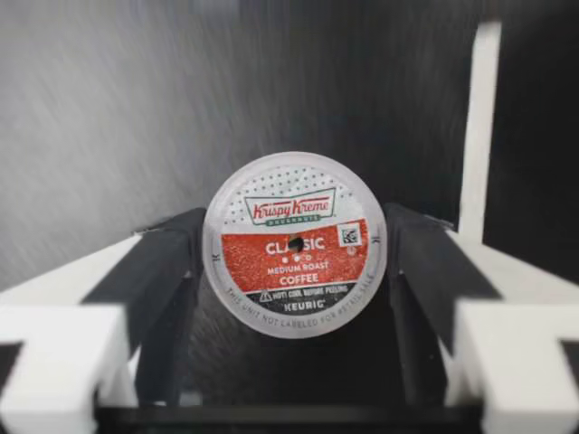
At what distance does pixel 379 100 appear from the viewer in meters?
0.197

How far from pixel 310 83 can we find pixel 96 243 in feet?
0.306

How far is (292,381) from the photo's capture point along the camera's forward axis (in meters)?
0.201

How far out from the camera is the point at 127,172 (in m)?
0.201

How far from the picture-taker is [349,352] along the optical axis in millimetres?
200

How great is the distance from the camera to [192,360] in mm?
203

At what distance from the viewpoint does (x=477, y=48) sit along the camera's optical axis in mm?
196

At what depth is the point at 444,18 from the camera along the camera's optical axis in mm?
195

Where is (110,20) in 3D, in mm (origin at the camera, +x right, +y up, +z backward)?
(-60, 70, -197)

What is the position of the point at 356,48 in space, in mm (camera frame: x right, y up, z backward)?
(24, 60, -196)

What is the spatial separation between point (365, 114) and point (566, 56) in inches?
2.79

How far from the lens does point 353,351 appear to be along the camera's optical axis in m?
0.200

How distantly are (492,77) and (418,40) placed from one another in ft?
0.093

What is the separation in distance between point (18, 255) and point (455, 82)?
163 millimetres
